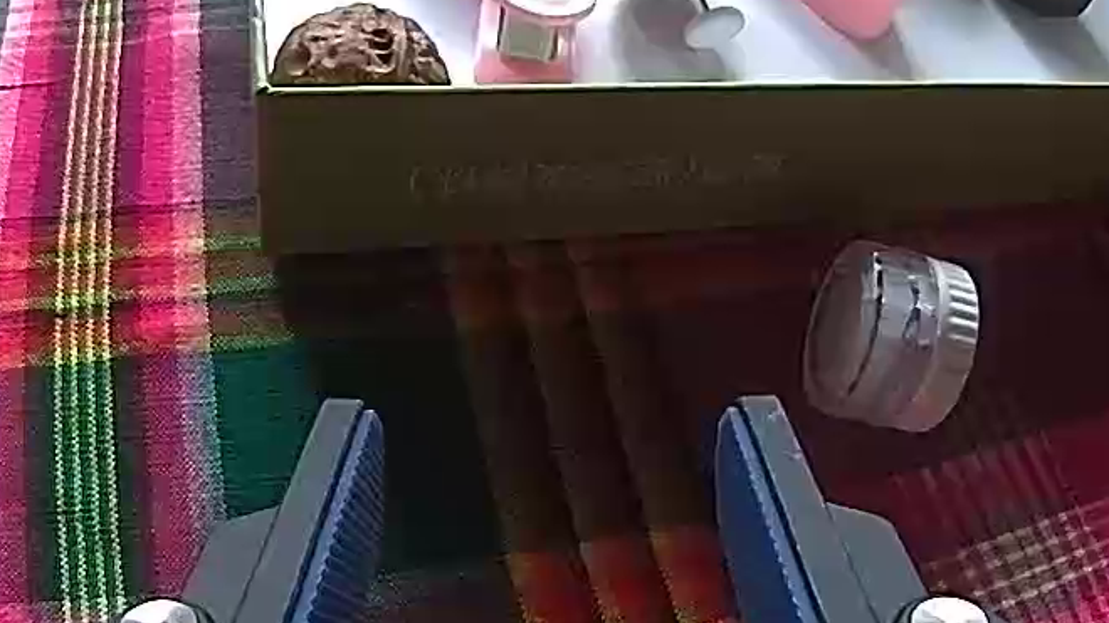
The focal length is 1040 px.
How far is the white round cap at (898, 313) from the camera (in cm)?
15.1
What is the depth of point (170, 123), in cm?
16.9
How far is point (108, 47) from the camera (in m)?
0.178
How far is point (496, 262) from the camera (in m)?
0.163
